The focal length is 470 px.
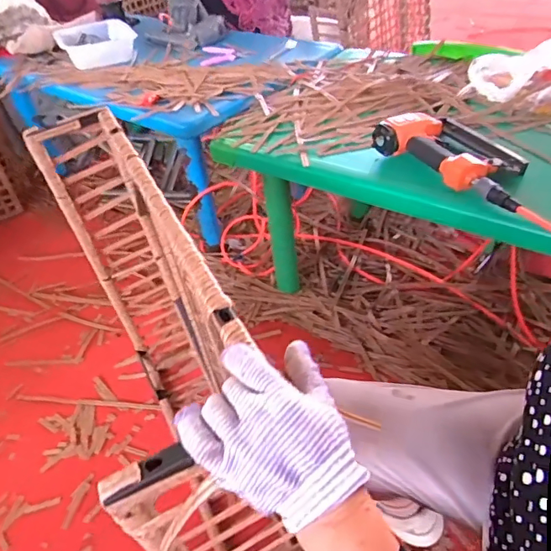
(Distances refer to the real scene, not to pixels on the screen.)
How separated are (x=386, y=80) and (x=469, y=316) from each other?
1.898 ft

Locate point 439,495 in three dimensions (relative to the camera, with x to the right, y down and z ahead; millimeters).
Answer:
(180, 241, 517)

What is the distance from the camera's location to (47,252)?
5.047 ft

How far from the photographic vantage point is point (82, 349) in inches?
48.56

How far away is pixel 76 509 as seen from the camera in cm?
90.6

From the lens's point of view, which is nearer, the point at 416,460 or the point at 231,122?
the point at 416,460

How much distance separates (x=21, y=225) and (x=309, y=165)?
4.220 feet

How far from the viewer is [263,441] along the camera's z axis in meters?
0.286

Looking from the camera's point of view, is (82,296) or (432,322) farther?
(82,296)

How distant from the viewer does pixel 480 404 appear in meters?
0.525

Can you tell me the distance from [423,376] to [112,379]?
2.389 feet

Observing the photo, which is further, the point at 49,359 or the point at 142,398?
the point at 49,359

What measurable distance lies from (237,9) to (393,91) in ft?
3.067

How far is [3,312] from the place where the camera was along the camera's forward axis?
136.6 centimetres

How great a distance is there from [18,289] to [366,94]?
1.152m

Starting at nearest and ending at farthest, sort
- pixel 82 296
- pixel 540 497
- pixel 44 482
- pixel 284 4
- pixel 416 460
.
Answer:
pixel 540 497 < pixel 416 460 < pixel 44 482 < pixel 82 296 < pixel 284 4

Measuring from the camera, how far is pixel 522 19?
2386 millimetres

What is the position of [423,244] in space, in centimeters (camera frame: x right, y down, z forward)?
(41.9, -8.7, 133.1)

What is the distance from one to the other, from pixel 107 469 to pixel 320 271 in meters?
0.708

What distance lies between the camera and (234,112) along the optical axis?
104.3 centimetres

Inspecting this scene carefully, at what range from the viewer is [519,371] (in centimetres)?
100.3

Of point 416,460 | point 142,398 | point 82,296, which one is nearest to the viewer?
point 416,460

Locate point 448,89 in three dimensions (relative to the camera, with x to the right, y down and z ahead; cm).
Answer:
(35.6, -38.3, 97.0)
